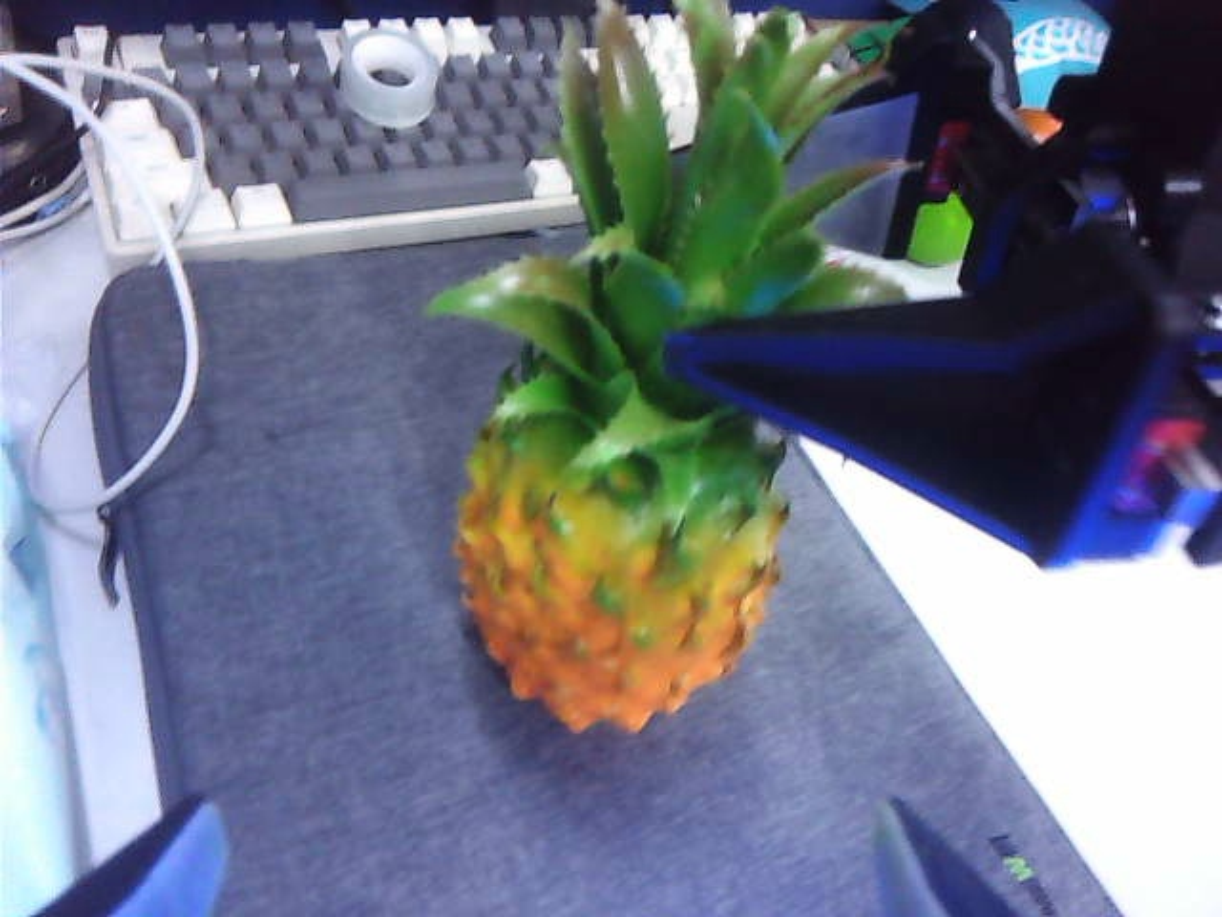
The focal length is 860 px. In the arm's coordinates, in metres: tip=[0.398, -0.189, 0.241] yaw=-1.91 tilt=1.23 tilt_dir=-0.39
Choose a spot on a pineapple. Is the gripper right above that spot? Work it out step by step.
Pineapple: pixel (621, 514)
Where the gripper would land: below the image
Gap right in the image: about 0.019 m
Gap up in the image: about 0.097 m
Image right, in the arm's axes = (cos(yaw), sin(yaw)) = (cos(-1.91), sin(-1.91)) = (-0.333, -0.943)
Image up, in the arm's axes = (-sin(yaw), cos(yaw)) = (0.943, -0.333)
Move = gap right * image right + gap up * image up = 0.019 * (-0.333, -0.943) + 0.097 * (0.943, -0.333) = (0.085, -0.050) m
Target = tip + move = (0.398, -0.189) + (0.085, -0.050) = (0.483, -0.239) m
Distance to move = sqrt(0.085^2 + (-0.050)^2) = 0.099 m
Lined up (within 0.02 m)? 0.099 >= 0.02, so no
